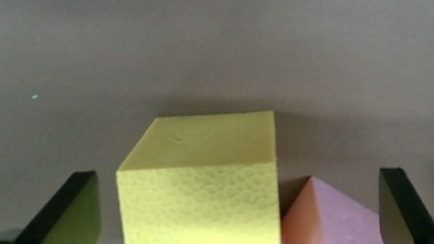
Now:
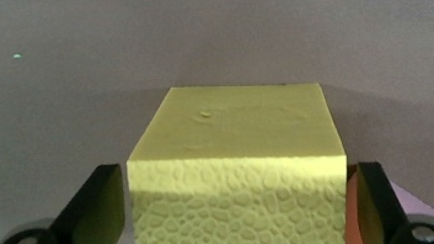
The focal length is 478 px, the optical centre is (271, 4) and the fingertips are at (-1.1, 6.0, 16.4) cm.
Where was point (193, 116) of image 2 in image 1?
[170, 139]
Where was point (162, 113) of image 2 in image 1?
[147, 137]
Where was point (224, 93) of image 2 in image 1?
[197, 120]
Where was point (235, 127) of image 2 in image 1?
[199, 146]
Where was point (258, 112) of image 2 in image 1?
[221, 135]
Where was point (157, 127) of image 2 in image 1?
[142, 147]
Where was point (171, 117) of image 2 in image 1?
[153, 140]
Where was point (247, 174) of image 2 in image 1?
[204, 179]
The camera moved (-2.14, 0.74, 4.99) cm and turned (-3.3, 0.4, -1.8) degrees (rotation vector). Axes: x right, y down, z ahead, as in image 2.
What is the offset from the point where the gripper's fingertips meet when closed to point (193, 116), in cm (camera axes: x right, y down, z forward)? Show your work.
Match in image 1: (170, 139)
Lens distortion: small
Corrected for the turn = (170, 139) rotated by (3.3, -0.4, 1.8) degrees = (164, 107)
Parallax in x = 164 - 193 = -29 px
Pixels from centre = 164 - 271 = -107 px
Depth = (focal length · move right - pixels from centre · move ahead) / parallax = (478 · (-2.14) - (-107) · 4.99) / (-29) = (-1022.92 - (-533.93)) / (-29) = -488.99 / (-29) = 16.9 cm
Right of the camera = (x - centre x) · depth / focal length = (193 - 271) · 16.9 / 478 = -2.8 cm
Down from the camera = (y - centre y) · depth / focal length = (116 - 4) · 16.9 / 478 = 4.0 cm
Offset = (right, down, depth) - fingertips = (-2.8, 4.0, 16.9) - (-1.1, 6.0, 16.4) = (-1.7, -2.0, 0.5) cm
Is that point where the fingertips would close? no
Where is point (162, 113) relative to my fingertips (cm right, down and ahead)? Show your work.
Match in image 1: (147, 137)
Lens distortion: small, but the point shifts too little to triangulate reliably
Depth by eye ≈ 16.2 cm
Right of the camera = (x - centre x) · depth / focal length = (162 - 271) · 16.2 / 478 = -3.7 cm
Down from the camera = (y - centre y) · depth / focal length = (113 - 4) · 16.2 / 478 = 3.7 cm
Offset = (right, down, depth) - fingertips = (-3.7, 3.7, 16.2) - (-1.1, 6.0, 16.4) = (-2.6, -2.3, -0.2) cm
Is that point where the fingertips would close? no
